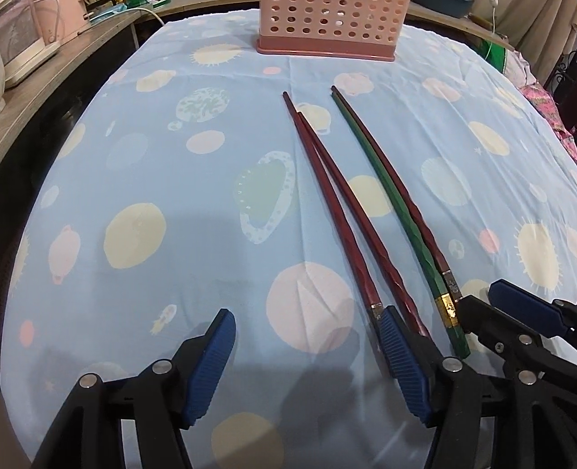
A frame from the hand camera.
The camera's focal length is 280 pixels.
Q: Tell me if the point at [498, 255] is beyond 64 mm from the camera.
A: Yes
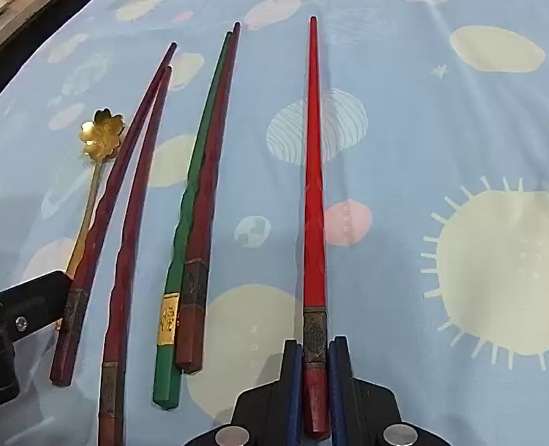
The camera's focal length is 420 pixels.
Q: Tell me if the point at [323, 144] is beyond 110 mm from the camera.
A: Yes
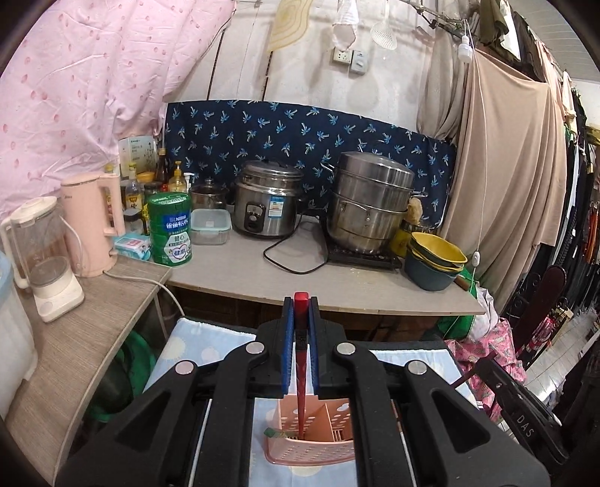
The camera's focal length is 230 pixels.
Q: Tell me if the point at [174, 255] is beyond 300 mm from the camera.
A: Yes
